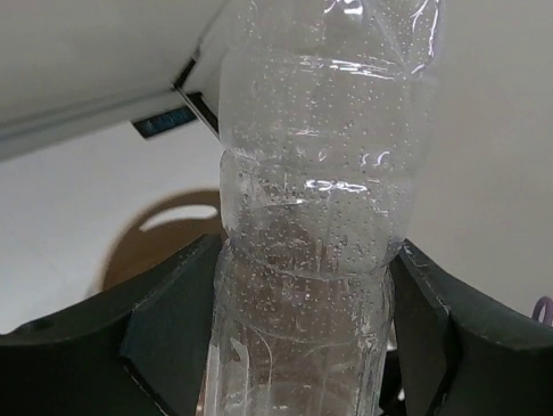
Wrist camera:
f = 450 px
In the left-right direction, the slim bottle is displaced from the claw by 0.7 cm right.
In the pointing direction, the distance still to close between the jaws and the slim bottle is 1.8 cm.
